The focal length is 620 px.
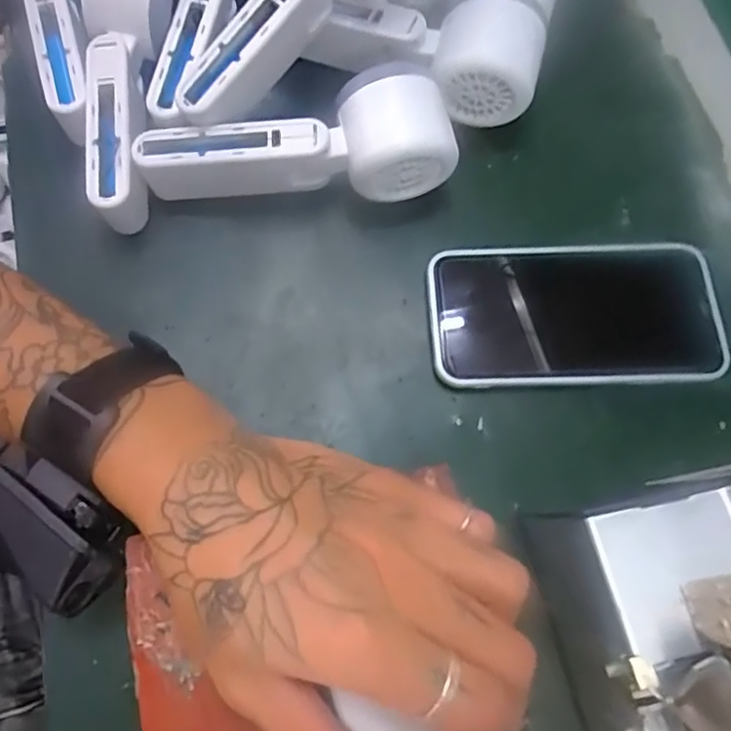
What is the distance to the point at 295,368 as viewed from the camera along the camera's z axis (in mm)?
323

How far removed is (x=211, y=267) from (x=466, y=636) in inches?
8.58

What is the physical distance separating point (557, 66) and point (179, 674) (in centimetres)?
38.0

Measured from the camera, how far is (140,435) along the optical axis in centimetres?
23.0

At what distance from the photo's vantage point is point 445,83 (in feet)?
1.088

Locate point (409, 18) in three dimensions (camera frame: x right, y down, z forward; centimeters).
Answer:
(2.4, -19.0, 32.5)

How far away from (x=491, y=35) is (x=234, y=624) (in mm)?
294

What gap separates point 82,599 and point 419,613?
5.18 inches

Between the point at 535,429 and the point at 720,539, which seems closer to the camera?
the point at 720,539

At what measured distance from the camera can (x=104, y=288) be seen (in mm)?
330

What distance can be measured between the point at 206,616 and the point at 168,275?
18.7 cm

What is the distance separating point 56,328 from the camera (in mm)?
250

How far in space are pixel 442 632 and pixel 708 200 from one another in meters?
0.283

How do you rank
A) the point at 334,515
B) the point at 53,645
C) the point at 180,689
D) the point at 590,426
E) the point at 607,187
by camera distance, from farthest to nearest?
the point at 607,187 → the point at 590,426 → the point at 53,645 → the point at 180,689 → the point at 334,515

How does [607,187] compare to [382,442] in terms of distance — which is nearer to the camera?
[382,442]

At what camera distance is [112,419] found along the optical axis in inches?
9.00

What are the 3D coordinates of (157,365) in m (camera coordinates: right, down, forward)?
(-0.088, 0.000, 0.254)

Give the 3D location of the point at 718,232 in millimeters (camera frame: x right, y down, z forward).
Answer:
(191, -74, 354)

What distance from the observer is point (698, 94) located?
0.368 m

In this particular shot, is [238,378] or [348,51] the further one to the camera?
[348,51]

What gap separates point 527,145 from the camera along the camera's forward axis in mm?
365

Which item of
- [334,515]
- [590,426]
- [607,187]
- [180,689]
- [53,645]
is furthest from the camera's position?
[607,187]

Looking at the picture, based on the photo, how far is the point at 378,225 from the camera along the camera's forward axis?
34.5 centimetres
